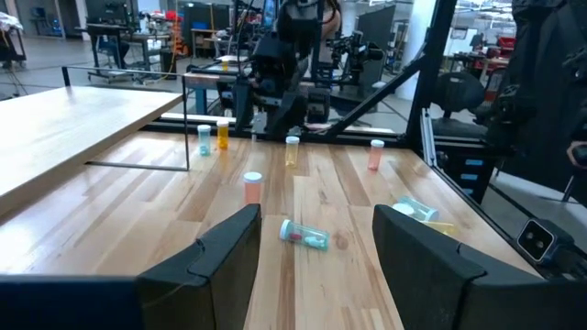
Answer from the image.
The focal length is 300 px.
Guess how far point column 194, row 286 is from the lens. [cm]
5.1
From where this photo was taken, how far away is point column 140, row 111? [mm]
396
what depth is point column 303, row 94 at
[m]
0.474
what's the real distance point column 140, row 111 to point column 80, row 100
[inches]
4.3
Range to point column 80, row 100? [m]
0.423
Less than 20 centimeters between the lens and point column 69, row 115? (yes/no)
No.
